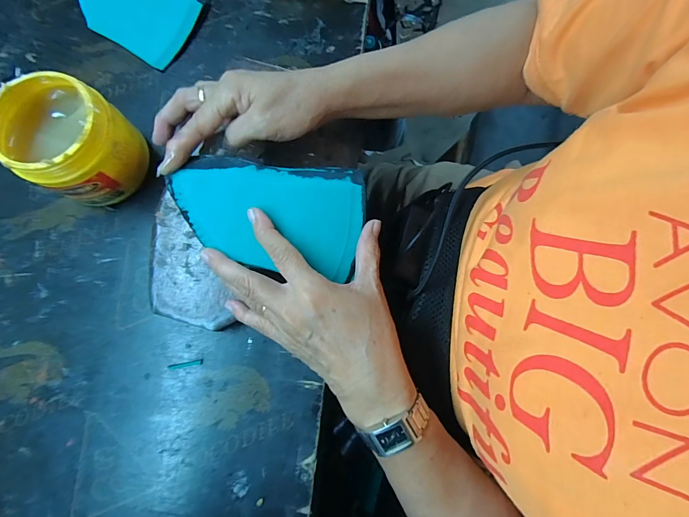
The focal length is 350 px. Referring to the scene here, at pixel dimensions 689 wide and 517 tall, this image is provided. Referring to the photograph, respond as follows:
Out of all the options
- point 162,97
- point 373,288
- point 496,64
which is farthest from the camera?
point 162,97

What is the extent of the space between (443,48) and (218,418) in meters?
0.38

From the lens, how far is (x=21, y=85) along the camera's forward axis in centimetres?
29.2

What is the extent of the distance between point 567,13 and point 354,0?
23.7 centimetres

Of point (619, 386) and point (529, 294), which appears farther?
point (529, 294)

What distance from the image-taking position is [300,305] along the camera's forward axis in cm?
24.0

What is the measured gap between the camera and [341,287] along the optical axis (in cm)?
25.5

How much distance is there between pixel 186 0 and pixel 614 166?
0.45 m

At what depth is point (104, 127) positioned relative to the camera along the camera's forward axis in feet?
0.97

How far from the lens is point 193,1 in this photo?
39.3 centimetres

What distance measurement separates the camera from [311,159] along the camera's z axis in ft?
1.13

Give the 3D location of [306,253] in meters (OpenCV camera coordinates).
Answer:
(-0.030, -0.004, 0.275)

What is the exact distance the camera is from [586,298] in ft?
0.63

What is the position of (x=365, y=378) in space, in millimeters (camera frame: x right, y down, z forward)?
(15, 82, 239)

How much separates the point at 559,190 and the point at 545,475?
0.526 feet

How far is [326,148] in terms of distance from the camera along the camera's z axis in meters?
0.35

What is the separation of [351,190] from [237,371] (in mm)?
197

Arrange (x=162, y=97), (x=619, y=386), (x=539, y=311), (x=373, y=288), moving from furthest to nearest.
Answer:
(x=162, y=97)
(x=373, y=288)
(x=539, y=311)
(x=619, y=386)

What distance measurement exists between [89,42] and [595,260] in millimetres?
530

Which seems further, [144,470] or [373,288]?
[144,470]

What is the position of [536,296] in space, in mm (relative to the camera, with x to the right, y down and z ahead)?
(119, 23, 216)

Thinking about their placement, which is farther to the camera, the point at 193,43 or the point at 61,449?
the point at 193,43

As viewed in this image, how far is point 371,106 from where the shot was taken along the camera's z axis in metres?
0.31
